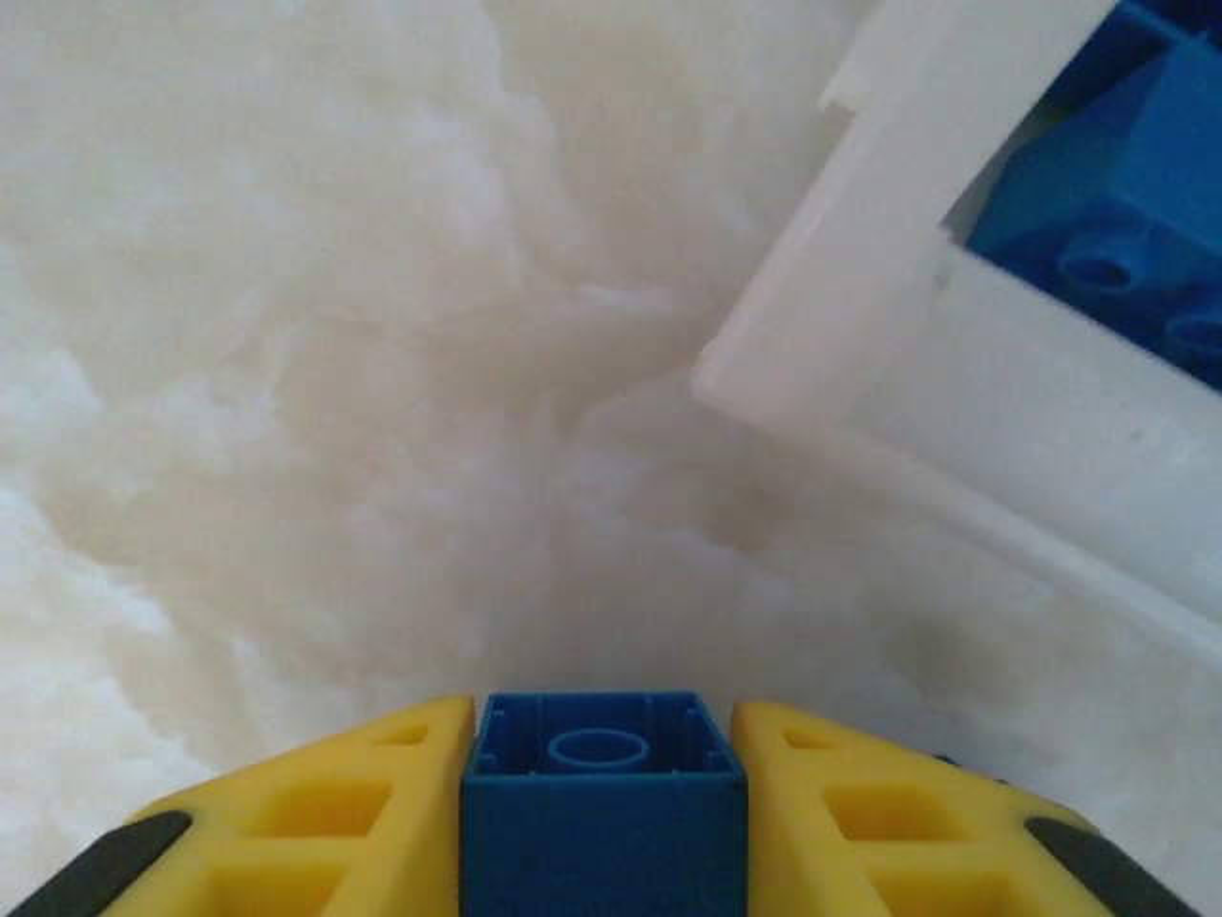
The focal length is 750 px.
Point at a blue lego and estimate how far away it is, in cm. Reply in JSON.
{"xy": [604, 801], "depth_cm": 7.9}
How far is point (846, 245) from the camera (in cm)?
6.6
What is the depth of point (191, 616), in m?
0.11
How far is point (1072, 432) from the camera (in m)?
0.07
